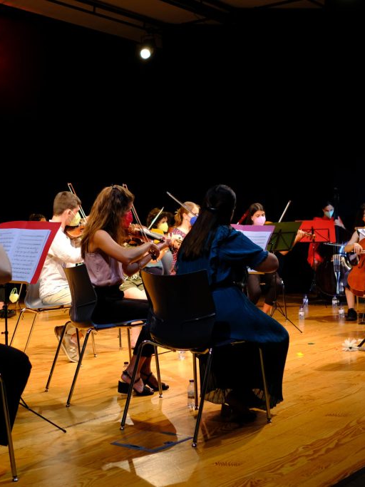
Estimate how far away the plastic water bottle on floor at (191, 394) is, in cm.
342.6
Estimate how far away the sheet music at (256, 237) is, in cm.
460.9
